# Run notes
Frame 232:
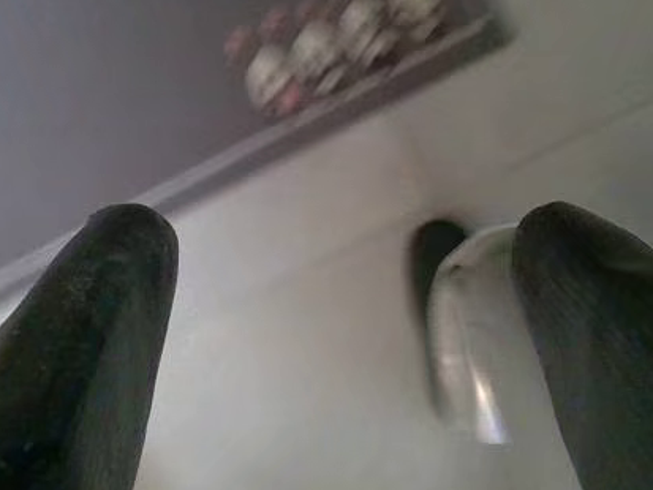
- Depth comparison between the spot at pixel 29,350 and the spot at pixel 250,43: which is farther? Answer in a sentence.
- Comparing the spot at pixel 29,350 with the spot at pixel 250,43, the object at greater depth is the spot at pixel 250,43.
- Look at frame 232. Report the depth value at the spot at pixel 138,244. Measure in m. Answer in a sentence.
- Seen from the camera, the spot at pixel 138,244 lies at a depth of 0.083 m.
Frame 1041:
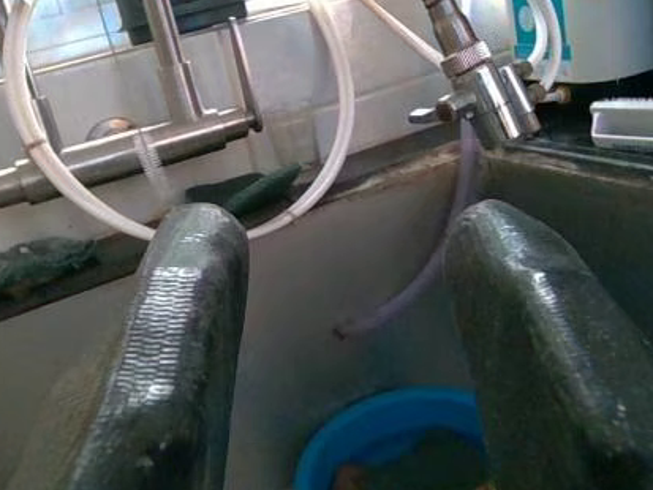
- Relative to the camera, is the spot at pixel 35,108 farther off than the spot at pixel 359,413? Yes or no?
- no
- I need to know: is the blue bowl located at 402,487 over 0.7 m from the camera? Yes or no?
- no
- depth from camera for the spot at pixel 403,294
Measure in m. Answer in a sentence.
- The spot at pixel 403,294 sits 0.491 m from the camera.
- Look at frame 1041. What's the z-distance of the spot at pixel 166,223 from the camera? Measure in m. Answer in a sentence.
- The spot at pixel 166,223 is at a depth of 0.088 m.
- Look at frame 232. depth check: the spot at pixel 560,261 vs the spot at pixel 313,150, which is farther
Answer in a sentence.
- From the camera's viewpoint, the farther of the spot at pixel 560,261 and the spot at pixel 313,150 is the spot at pixel 313,150.
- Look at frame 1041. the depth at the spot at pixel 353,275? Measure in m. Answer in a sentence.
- The spot at pixel 353,275 is at a depth of 0.470 m.
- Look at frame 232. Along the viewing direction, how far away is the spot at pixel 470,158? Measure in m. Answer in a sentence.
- The spot at pixel 470,158 lies at roughly 0.582 m from the camera.
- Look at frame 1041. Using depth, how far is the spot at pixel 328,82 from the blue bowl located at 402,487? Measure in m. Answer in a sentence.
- The Euclidean distance from the spot at pixel 328,82 to the blue bowl located at 402,487 measures 0.303 m.
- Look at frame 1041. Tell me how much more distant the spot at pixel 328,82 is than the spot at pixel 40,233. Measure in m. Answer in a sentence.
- The spot at pixel 328,82 is farther from the camera than the spot at pixel 40,233 by 0.067 m.
